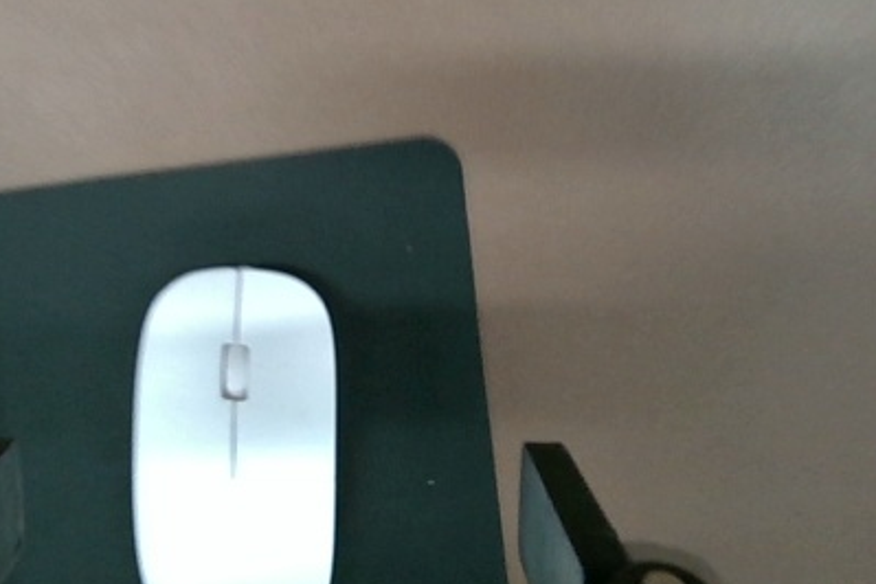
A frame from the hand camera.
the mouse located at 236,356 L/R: left
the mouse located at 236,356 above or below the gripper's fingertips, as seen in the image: above
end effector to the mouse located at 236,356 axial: 0.083 m
